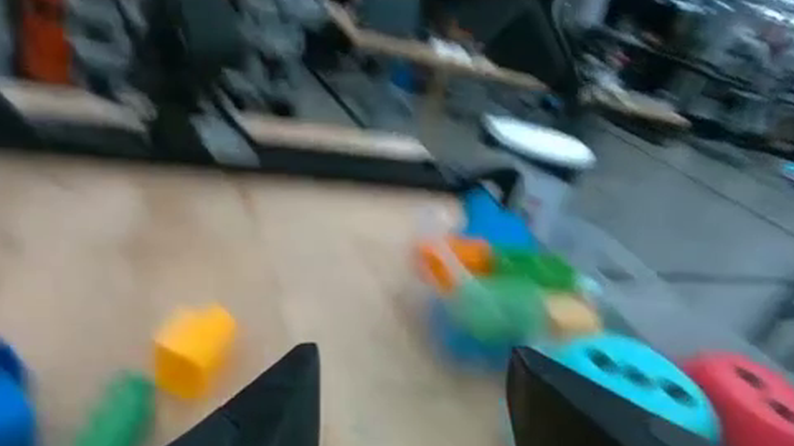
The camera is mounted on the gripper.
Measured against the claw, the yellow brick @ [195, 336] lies left.
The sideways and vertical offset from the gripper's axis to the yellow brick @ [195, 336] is 11.2 centimeters to the left and 8.6 centimeters down.
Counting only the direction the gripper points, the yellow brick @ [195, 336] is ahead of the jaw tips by 18.1 centimeters.
